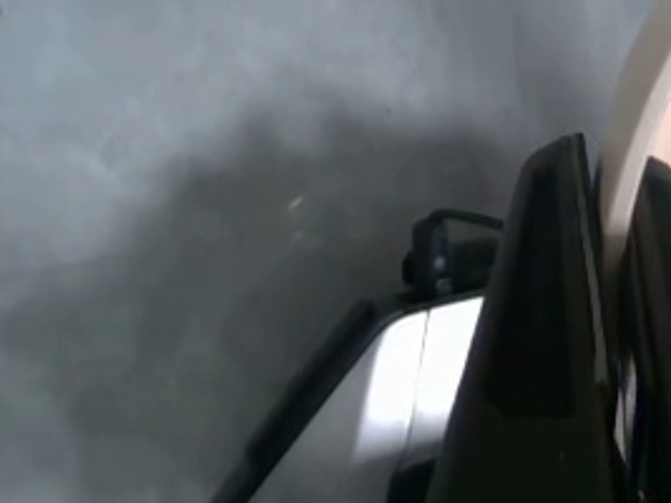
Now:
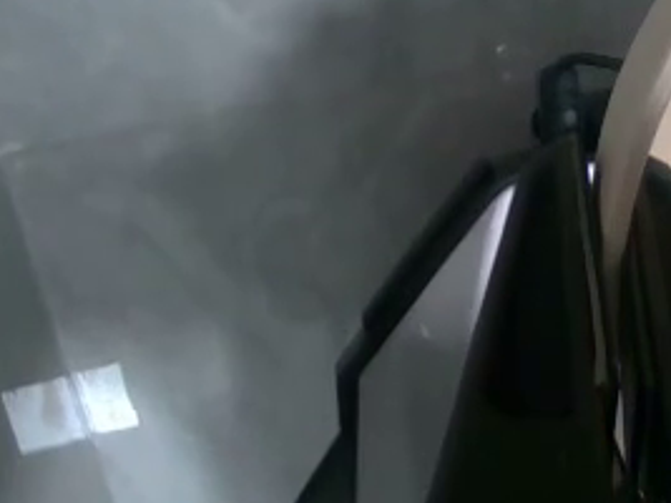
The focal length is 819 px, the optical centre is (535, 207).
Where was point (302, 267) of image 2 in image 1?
[155, 418]
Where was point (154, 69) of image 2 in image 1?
[17, 220]
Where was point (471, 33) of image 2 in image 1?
[333, 193]
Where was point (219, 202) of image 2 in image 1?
[72, 353]
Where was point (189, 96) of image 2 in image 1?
[51, 247]
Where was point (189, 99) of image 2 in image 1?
[51, 250]
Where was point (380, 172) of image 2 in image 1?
[241, 320]
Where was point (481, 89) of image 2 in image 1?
[341, 242]
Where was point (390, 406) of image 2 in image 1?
out of view
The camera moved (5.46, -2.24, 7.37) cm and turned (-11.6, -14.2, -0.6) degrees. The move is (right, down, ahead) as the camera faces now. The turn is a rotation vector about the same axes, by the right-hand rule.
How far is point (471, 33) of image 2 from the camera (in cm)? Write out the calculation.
Match in image 1: (333, 193)
Lens distortion: small
With the camera's turn undone = (333, 193) rotated by (11.6, 14.2, 0.6) degrees = (539, 25)
Shift in x = 539 − 471 = 68 px
Pixels from centre = 539 − 535 = 4 px
Depth = (focal length × move right − pixels from centre × move ahead) ÷ shift = (819 × 5.46 − 4 × 7.37) ÷ 68 = (4471.74 − 29.48) ÷ 68 = 4442.26 ÷ 68 = 65.3 cm
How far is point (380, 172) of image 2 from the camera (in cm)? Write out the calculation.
Match in image 1: (241, 320)
Lens distortion: small
With the camera's turn undone = (241, 320) rotated by (11.6, 14.2, 0.6) degrees = (457, 149)
Shift in x = 457 − 380 = 77 px
Pixels from centre = 457 − 535 = -78 px
Depth = (focal length × move right − pixels from centre × move ahead) ÷ shift = (819 × 5.46 − (-78) × 7.37) ÷ 77 = (4471.74 − (-574.86)) ÷ 77 = 5046.6 ÷ 77 = 65.5 cm
